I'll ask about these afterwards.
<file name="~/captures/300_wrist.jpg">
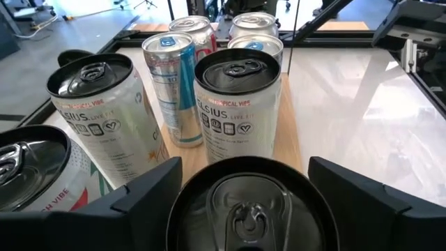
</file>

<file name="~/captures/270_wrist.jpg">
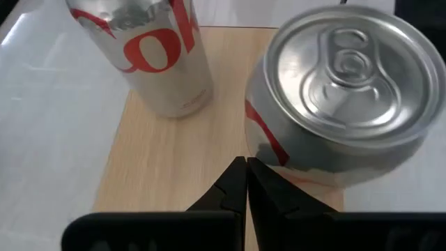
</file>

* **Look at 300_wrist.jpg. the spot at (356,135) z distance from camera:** 0.37 metres
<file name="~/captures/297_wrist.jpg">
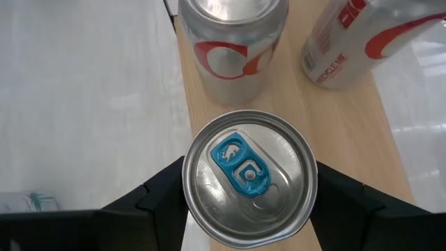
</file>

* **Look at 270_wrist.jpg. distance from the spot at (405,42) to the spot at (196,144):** 0.16 metres
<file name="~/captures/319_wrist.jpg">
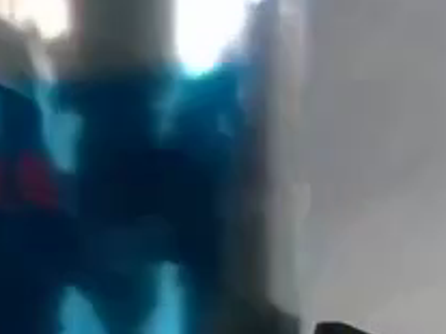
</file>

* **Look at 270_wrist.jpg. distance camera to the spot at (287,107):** 0.09 metres
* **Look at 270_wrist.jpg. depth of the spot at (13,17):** 0.36 metres
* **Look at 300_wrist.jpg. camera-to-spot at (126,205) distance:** 0.06 metres
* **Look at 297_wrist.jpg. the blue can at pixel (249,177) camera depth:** 0.08 metres
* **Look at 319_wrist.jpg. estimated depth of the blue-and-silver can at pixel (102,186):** 0.09 metres
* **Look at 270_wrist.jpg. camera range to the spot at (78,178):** 0.25 metres
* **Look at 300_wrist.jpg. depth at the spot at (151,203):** 0.07 metres
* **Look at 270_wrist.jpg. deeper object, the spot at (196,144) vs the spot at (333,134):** The spot at (196,144)
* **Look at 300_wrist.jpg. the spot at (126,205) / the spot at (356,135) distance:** 0.40 metres
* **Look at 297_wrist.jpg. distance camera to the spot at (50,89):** 0.29 metres
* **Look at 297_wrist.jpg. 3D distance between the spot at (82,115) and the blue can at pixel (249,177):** 0.28 metres
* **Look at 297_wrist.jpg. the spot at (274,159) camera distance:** 0.09 metres
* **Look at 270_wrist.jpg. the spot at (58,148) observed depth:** 0.27 metres
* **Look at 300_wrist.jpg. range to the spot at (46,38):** 2.54 metres
